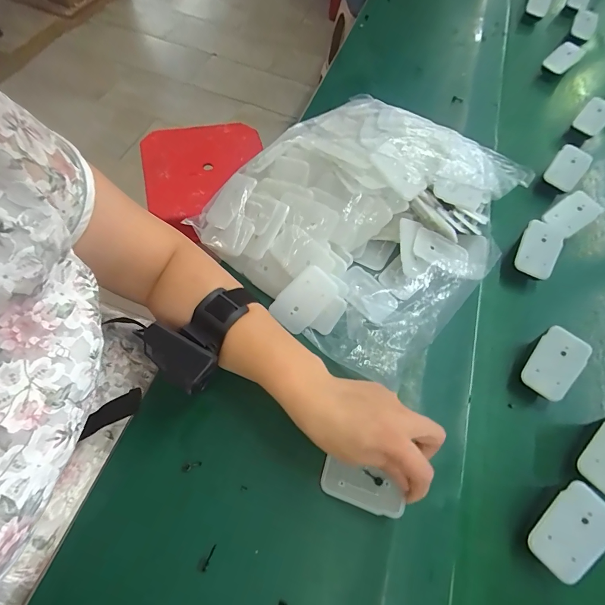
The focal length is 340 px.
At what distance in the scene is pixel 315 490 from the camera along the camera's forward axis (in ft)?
0.96

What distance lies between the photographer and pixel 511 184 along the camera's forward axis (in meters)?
0.43

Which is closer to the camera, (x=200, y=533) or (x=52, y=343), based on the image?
(x=52, y=343)

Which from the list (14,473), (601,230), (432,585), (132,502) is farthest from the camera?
(601,230)

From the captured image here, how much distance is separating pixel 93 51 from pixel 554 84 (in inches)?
73.05

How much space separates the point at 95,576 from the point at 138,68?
1929mm

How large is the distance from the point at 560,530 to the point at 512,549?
0.04 m

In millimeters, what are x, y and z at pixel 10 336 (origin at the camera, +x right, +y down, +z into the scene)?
(-166, 19, 193)

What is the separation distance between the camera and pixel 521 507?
1.002 ft

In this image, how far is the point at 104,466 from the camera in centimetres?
31.0

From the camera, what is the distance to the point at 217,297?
0.969 ft

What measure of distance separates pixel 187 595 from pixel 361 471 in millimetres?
161

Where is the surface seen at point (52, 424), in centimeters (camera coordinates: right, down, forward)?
(-15.4, 7.5, 21.0)

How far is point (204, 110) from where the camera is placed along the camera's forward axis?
1.58 m

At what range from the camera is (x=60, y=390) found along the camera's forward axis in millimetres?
212

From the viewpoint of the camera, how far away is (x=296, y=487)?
295 mm

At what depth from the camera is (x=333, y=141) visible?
0.39 metres

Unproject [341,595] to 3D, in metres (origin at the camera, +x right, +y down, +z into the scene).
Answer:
(0.030, 0.223, 0.260)

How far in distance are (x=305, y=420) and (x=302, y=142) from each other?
300 millimetres

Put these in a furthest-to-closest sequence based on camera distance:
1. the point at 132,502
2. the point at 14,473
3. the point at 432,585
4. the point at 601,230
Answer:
the point at 601,230 → the point at 132,502 → the point at 432,585 → the point at 14,473

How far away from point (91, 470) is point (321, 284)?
264 millimetres

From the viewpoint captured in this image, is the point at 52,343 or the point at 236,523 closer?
the point at 52,343
